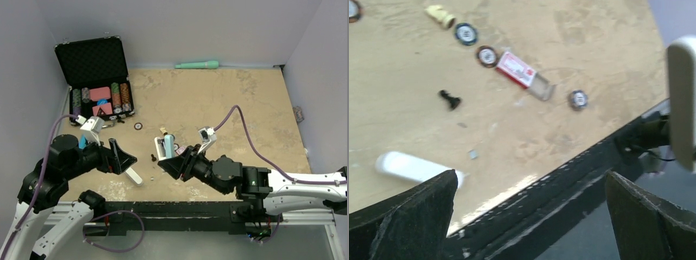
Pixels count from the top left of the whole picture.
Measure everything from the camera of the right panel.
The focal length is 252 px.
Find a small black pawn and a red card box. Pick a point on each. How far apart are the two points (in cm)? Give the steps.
Small black pawn: pixel (450, 99), depth ≈ 37.9 cm
Red card box: pixel (516, 69), depth ≈ 44.6 cm
Gap in the image plane ≈ 11.2 cm
Depth gap = 44.6 - 37.9 = 6.7 cm
Total distance = √(gap in the image plane² + depth gap²) = √(11.2² + 6.7²) = 13.1 cm
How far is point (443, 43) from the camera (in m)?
0.40
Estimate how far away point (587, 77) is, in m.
0.56
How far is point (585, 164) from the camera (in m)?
0.51
